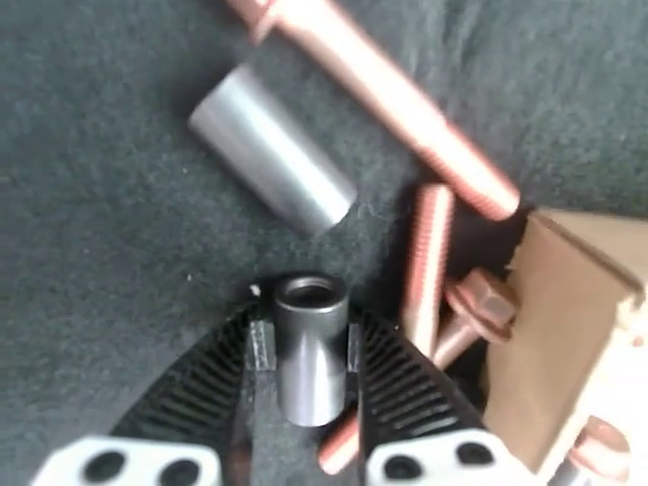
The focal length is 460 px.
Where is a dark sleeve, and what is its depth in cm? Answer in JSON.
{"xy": [307, 375], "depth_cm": 11.7}
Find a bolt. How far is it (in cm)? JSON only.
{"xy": [385, 96], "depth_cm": 10.9}
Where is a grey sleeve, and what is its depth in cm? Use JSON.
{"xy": [271, 162], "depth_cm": 10.3}
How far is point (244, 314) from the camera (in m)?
0.12
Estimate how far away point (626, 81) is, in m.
0.12
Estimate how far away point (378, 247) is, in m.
0.13
